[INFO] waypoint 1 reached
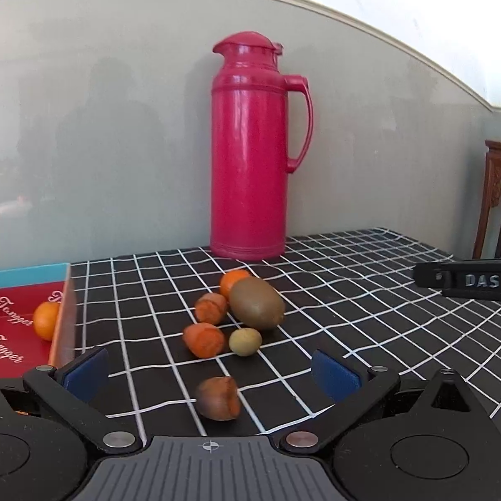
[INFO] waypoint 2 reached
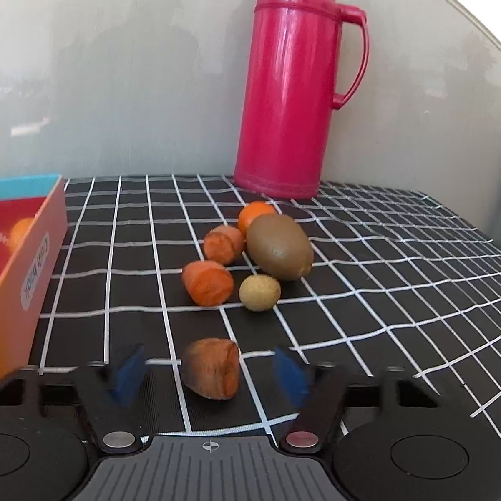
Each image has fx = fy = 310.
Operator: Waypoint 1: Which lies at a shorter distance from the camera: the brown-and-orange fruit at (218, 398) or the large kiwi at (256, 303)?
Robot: The brown-and-orange fruit.
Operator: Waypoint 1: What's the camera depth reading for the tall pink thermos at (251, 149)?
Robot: 44.2 cm.
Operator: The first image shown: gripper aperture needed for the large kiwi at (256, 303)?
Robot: 5.8 cm.
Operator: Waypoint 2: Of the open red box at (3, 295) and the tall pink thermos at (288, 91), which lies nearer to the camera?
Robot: The open red box.
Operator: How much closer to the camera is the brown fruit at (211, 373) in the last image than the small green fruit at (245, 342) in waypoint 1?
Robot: 11.8 cm.
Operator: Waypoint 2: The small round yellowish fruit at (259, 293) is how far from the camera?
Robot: 19.9 cm.
